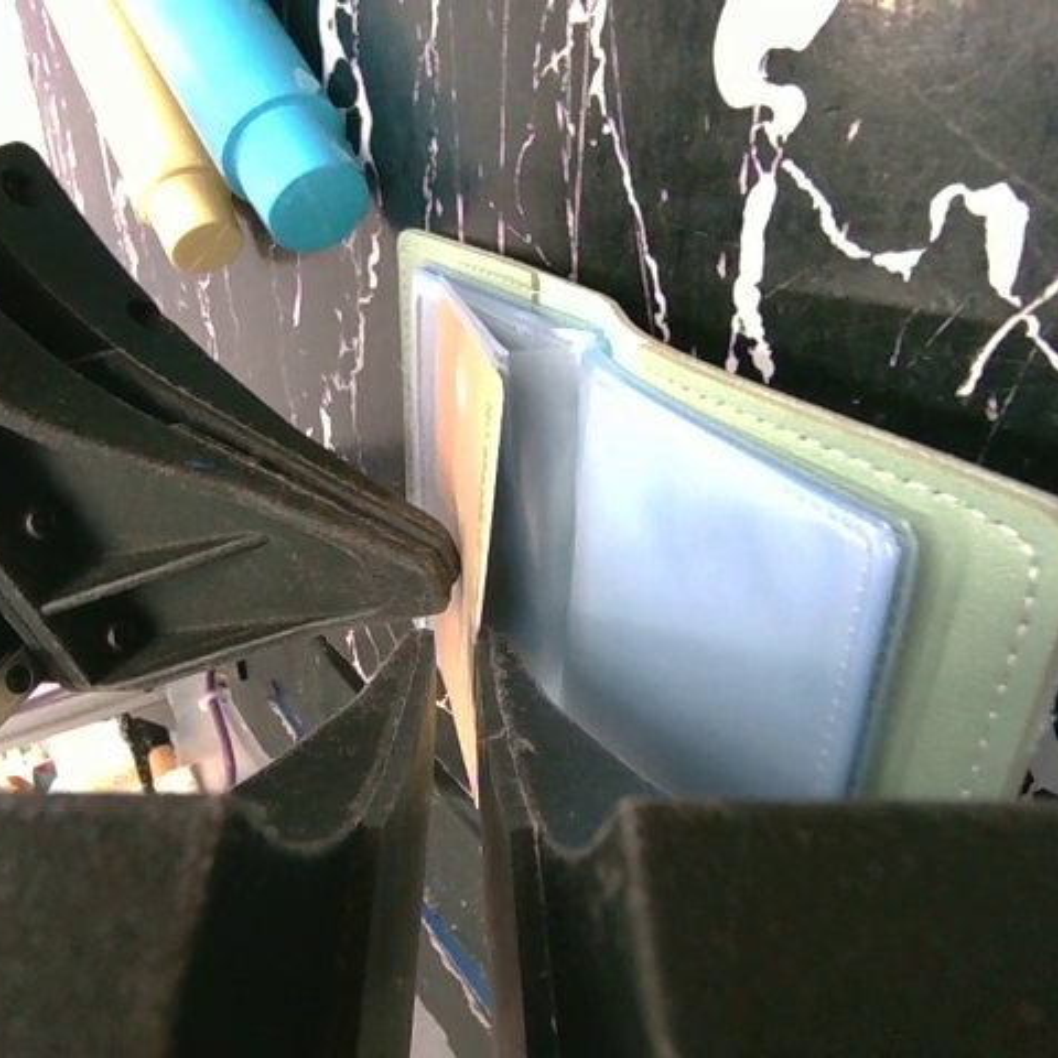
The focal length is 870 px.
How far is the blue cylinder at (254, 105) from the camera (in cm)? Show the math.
Physical size ~ 2.9 cm
Edges: (202, 138), (309, 71)
Size in the image = sqrt((309 - 202)**2 + (138 - 71)**2) = 126 px
Distance = focal length * physical size / size in the image = 870 * 2.9 / 126 = 20.0 cm
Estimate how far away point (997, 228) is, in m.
0.087
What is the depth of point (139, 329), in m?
0.167
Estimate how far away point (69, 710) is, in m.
0.828
